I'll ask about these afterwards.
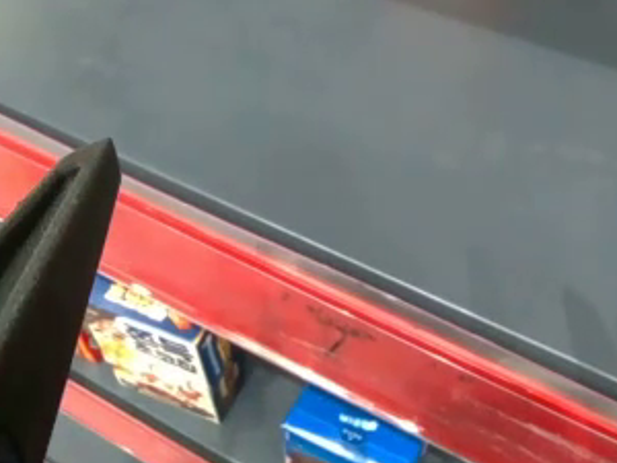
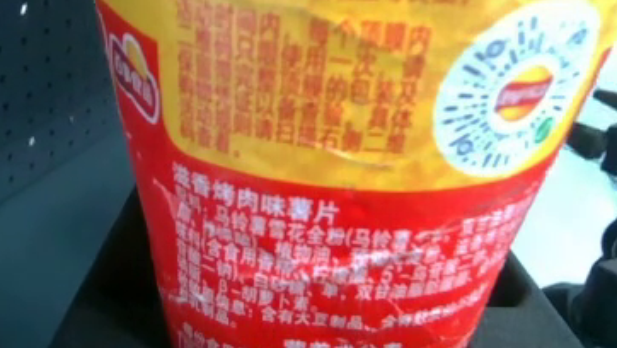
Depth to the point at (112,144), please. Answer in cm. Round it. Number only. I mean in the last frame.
55
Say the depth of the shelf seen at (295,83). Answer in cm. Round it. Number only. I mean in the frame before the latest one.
28
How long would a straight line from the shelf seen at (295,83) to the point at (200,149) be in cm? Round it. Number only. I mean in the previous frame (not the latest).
5
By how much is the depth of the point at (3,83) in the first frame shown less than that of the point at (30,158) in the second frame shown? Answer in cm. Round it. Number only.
17
